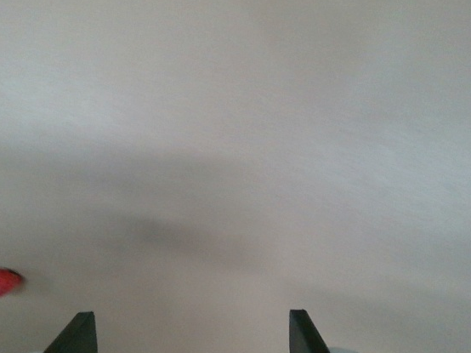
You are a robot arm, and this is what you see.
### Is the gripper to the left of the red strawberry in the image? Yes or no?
no

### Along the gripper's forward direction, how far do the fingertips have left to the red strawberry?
Around 17.9 centimetres to go.

